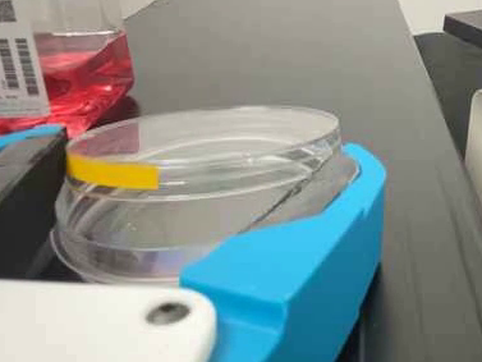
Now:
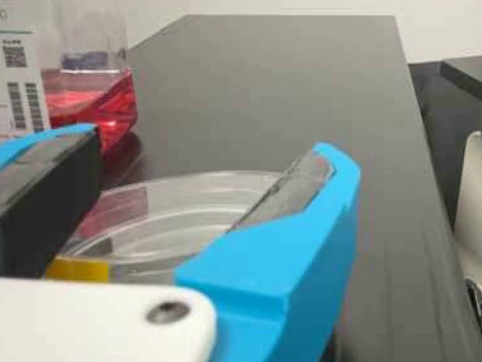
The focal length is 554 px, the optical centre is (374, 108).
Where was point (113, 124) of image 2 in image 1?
[109, 89]
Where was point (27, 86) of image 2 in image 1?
[18, 42]
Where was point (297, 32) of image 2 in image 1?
[292, 1]
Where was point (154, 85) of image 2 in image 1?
[149, 53]
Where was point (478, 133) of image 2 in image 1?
out of view
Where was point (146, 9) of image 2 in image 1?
out of view
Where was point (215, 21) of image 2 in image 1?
out of view
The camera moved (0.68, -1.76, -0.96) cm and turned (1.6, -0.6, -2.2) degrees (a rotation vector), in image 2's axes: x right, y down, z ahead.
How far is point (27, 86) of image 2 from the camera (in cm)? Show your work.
Match in image 1: (18, 42)
Lens distortion: too large to triangulate
Depth by eye ~ 25.7 cm
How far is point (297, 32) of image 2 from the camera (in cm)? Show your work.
Match in image 1: (292, 1)
Lens distortion: small
Corrected for the turn = (292, 1) rotated by (-1.6, 0.6, 2.2) degrees = (302, 14)
Disparity in y = 14 - 32 = -18 px
Pixels from centre = 14 - 108 = -94 px
Depth = (focal length * move down - pixels from centre * move ahead) / disparity = (554 * (-1.76) - (-94) * (-0.96)) / (-18) = (-975.04 - 90.24) / (-18) = -1065.28 / (-18) = 59.2 cm
